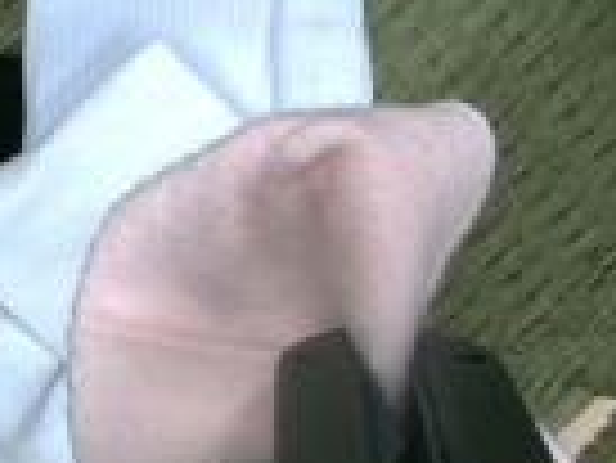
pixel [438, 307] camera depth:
31 centimetres
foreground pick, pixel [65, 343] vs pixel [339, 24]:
pixel [65, 343]
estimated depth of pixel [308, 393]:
9 centimetres
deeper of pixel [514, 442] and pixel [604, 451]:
pixel [604, 451]
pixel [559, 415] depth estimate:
24 centimetres
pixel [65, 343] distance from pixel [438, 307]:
12 centimetres
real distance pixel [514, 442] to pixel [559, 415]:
16 centimetres
